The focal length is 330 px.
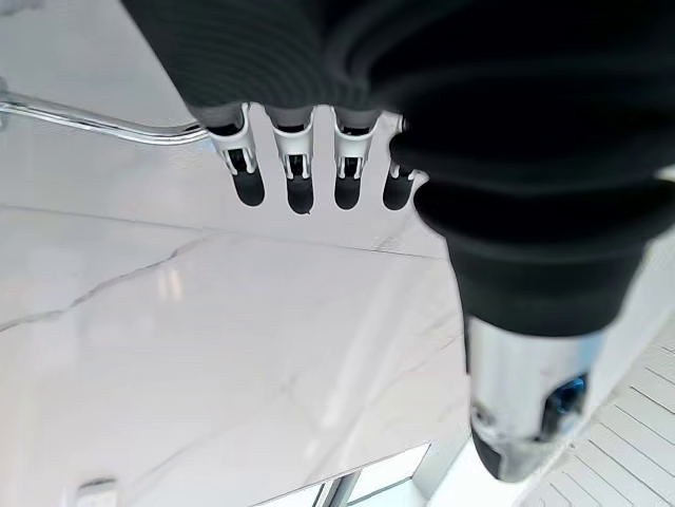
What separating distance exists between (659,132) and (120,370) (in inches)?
29.09

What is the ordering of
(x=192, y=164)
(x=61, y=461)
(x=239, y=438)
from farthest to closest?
(x=239, y=438), (x=61, y=461), (x=192, y=164)

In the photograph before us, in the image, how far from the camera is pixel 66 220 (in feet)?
1.469

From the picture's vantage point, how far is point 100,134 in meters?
0.420

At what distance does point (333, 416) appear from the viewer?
40.38 inches

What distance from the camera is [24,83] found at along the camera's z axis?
1.195 ft

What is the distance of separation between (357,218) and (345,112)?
56.9 cm

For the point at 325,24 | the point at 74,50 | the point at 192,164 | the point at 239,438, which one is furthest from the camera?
the point at 239,438

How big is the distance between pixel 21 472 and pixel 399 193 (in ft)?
2.848

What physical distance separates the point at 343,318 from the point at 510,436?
0.709m

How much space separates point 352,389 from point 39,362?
729mm

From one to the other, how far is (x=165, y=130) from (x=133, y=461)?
0.696 m

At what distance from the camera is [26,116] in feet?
1.240

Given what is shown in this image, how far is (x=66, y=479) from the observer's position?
0.654 m

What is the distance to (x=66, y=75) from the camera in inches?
14.90

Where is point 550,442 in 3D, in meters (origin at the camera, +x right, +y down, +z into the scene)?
(0.071, 0.059, 0.115)

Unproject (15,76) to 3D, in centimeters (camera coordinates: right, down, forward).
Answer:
(-36.6, -21.7, 35.7)

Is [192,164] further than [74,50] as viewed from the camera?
Yes

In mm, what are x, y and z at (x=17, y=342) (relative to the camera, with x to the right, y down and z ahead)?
(-493, 106, 491)

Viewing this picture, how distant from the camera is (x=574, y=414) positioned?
10.6cm

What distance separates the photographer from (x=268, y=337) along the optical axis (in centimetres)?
72.6

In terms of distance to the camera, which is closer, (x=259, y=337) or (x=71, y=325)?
(x=71, y=325)
